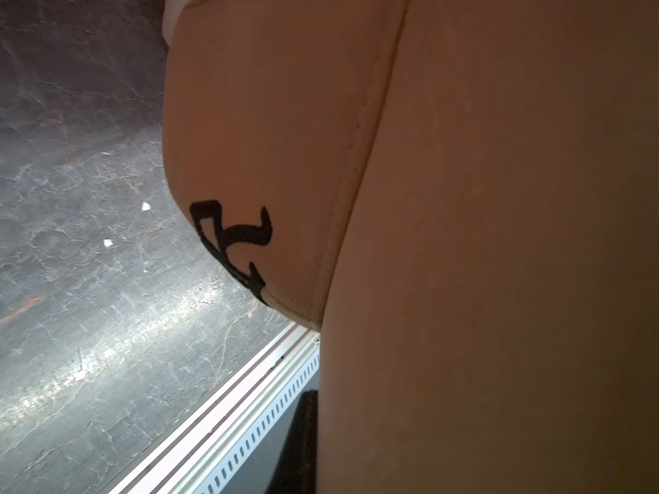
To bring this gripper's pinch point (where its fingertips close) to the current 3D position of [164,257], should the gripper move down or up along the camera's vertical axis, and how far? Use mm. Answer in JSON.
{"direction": "up", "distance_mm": 38}

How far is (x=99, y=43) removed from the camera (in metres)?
0.249

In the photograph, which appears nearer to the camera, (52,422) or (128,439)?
(52,422)

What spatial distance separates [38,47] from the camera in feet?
0.713

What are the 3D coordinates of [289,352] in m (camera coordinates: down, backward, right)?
(0.174, -0.489, -0.071)

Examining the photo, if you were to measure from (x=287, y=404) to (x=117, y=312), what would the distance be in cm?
32.6

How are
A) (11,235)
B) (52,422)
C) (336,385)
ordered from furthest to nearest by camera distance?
1. (52,422)
2. (11,235)
3. (336,385)

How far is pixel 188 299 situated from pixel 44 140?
191 millimetres

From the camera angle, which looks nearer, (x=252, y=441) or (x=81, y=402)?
(x=81, y=402)

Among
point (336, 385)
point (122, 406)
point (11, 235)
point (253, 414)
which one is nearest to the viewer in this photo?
point (336, 385)

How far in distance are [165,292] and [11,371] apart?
12.5 centimetres

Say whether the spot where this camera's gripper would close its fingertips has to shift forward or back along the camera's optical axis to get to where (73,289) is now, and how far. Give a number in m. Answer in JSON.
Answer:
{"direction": "forward", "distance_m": 0.148}

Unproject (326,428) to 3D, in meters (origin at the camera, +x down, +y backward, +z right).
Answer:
(0.040, -0.066, -0.001)

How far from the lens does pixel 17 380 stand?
0.718ft

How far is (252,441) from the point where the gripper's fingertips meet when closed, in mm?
420

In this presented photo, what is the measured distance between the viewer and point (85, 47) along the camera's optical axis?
0.242 m

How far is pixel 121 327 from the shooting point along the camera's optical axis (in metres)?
0.276

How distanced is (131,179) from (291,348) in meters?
0.345

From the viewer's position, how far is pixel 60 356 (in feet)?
0.786

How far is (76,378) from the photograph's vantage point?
0.249 metres

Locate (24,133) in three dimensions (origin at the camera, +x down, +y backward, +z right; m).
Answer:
(-0.085, -0.214, -0.241)

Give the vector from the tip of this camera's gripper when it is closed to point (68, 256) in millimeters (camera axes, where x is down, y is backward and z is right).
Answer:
(-42, -144, -228)

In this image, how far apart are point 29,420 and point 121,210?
180 mm

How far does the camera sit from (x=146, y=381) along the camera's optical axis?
0.298 m

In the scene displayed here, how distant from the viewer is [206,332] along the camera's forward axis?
355 millimetres

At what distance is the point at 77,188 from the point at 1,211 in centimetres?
5.0

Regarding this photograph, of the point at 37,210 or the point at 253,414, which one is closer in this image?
the point at 37,210
